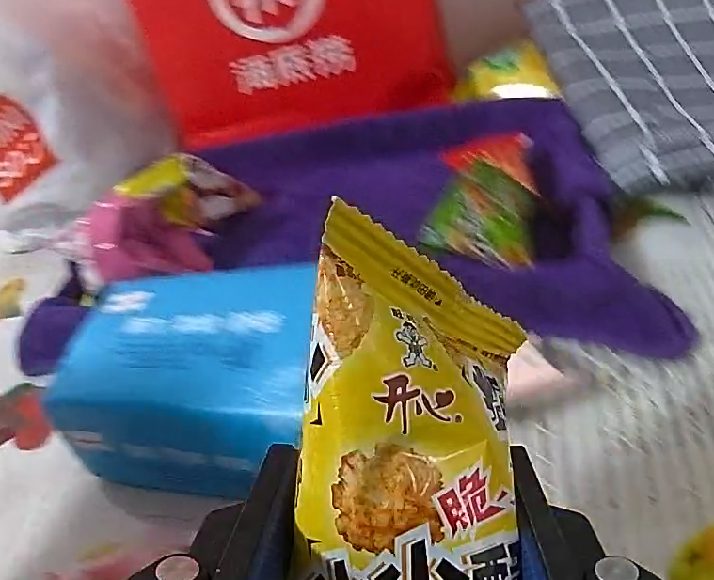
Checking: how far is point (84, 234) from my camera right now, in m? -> It's 0.326 m away.
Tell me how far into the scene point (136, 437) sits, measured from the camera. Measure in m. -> Roughly 0.226 m from the viewpoint.
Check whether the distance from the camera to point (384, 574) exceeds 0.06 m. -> yes
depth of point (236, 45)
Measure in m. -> Depth: 0.413 m.
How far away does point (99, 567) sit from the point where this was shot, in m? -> I'd say 0.219 m.
